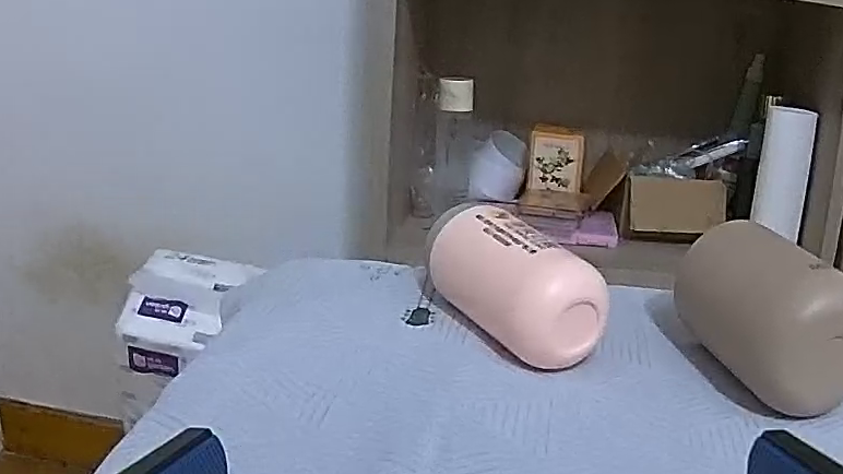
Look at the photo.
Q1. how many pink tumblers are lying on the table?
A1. there's just one pink tumbler lying there.

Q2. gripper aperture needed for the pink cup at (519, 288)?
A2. 60mm.

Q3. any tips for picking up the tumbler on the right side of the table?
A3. grip it firmly around the middle of its rounded body, since it's lying on its side and could roll.

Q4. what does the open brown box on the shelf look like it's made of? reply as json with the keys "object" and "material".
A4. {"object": "open brown box", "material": "cardboard"}

